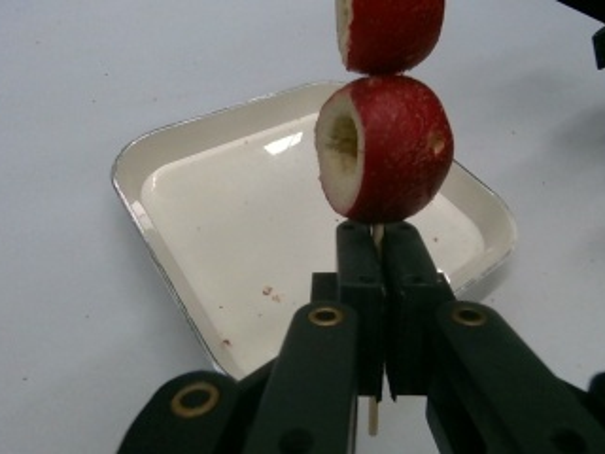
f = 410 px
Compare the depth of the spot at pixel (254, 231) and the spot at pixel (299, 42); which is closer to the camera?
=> The spot at pixel (254, 231)
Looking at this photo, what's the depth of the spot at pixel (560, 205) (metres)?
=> Roughly 0.220 m
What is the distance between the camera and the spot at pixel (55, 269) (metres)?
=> Roughly 0.178 m
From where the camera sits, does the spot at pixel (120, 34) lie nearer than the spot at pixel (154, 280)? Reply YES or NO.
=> NO
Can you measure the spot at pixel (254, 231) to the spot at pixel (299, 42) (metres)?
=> Roughly 0.188 m
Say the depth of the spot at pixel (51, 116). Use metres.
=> Roughly 0.240 m
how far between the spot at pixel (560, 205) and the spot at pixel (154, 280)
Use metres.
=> Roughly 0.215 m
